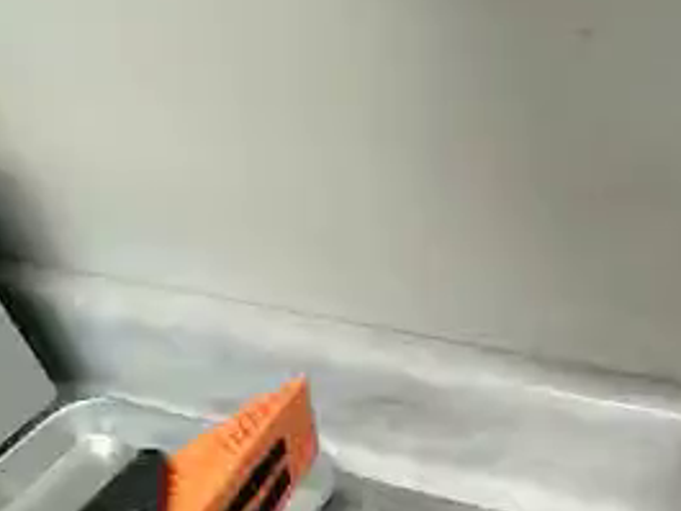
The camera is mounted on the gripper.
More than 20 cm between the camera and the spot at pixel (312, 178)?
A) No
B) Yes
B) Yes

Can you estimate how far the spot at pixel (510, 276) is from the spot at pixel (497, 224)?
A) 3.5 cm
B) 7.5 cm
A) 3.5 cm

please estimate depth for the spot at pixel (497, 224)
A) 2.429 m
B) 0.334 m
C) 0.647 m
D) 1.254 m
B) 0.334 m

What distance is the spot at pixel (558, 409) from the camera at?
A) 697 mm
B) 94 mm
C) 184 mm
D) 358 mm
D) 358 mm

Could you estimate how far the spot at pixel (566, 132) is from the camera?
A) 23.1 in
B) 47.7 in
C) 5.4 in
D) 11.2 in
D) 11.2 in

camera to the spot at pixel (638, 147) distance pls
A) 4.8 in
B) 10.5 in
B) 10.5 in

